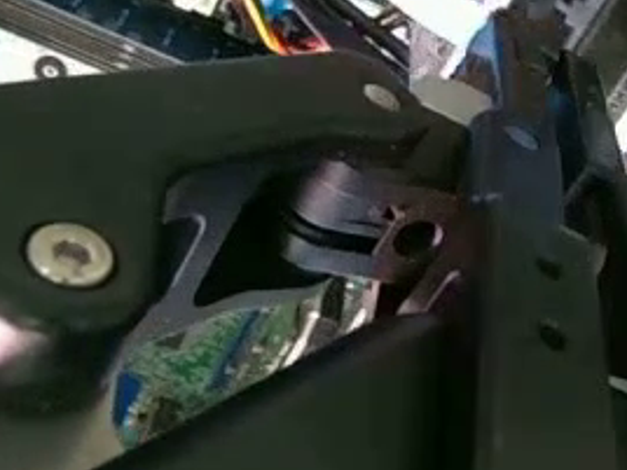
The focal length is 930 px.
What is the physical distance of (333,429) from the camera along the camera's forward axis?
0.246ft

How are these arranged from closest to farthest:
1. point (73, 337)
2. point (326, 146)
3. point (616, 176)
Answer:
point (73, 337) → point (326, 146) → point (616, 176)

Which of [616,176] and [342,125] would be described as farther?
[616,176]

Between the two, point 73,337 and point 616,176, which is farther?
point 616,176

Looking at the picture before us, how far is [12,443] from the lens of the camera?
0.239 ft

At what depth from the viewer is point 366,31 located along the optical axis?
276mm

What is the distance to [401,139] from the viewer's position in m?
0.109

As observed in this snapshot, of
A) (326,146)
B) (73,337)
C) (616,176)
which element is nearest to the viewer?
(73,337)

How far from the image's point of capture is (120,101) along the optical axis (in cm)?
9.2

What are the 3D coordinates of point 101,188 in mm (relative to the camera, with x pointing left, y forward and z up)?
(18, 82, 4)

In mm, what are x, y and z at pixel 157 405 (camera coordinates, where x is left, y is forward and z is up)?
(71, 464, -80)

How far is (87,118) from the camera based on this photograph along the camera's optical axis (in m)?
0.088

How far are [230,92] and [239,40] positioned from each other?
238 mm

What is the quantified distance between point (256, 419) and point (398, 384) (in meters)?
0.014

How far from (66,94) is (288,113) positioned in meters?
0.023

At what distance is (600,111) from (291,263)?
5.8 cm

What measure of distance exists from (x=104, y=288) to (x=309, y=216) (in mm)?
39

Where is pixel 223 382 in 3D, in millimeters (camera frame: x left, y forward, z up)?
(41, 457, -68)

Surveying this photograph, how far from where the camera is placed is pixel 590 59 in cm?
18.6

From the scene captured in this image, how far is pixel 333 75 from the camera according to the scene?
0.111 metres

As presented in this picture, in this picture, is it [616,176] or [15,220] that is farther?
[616,176]

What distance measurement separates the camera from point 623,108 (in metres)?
0.192

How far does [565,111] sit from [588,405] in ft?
0.232
